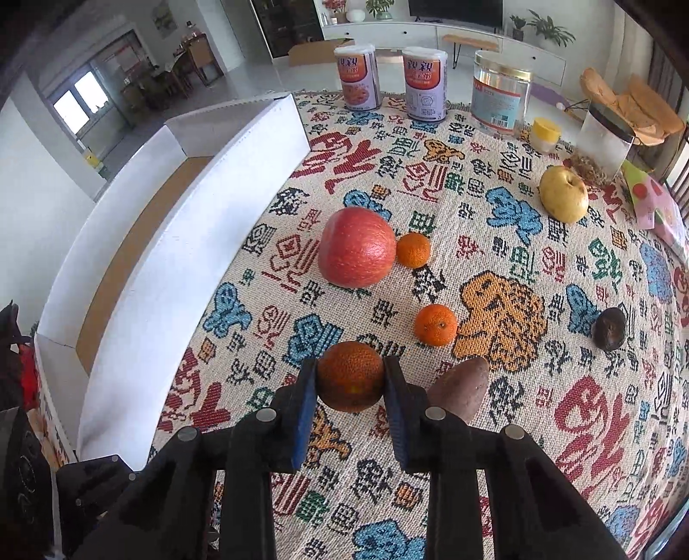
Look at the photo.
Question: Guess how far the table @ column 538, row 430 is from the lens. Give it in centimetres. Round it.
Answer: It's roughly 16 cm from the lens.

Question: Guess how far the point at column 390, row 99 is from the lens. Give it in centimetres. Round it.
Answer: It's roughly 37 cm from the lens.

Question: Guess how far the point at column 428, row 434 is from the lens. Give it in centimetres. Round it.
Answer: It's roughly 7 cm from the lens.

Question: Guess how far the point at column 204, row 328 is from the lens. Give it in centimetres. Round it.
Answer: It's roughly 25 cm from the lens.

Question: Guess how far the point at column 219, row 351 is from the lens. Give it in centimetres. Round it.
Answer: It's roughly 23 cm from the lens.

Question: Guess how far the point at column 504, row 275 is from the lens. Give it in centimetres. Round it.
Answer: It's roughly 21 cm from the lens.

